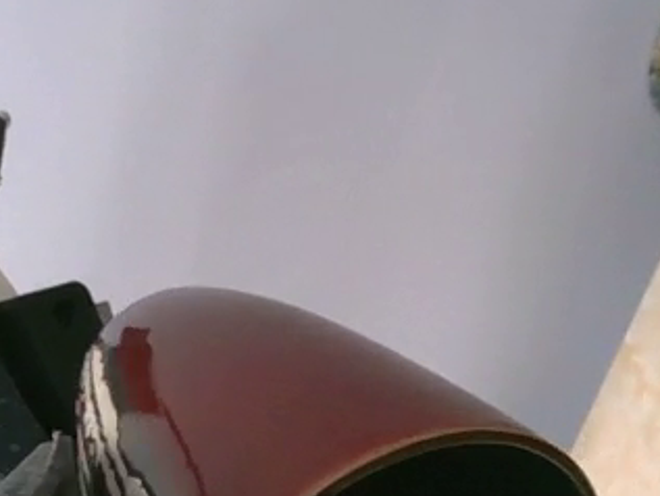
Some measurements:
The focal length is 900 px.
Find the distance between the spot at pixel column 523, row 382 and the camera.
1) 22.4 inches 2) 39.1 inches 3) 7.4 inches 4) 12.9 inches
Answer:
1)
Work out how far the spot at pixel column 252, row 380 is from the camera's viewpoint.
1) 4.7 inches 2) 6.7 inches
Answer:
1)
Tell me if the spot at pixel column 484, row 65 is nearer to the camera than 9 inches.
1) Yes 2) No
Answer:
2)
How far back from the lens is the spot at pixel column 640, row 82?
1) 20.3 inches 2) 39.5 inches
Answer:
1)
What's the depth of the spot at pixel column 252, row 126 in this frame?
1) 41.7 inches 2) 19.6 inches
Answer:
2)
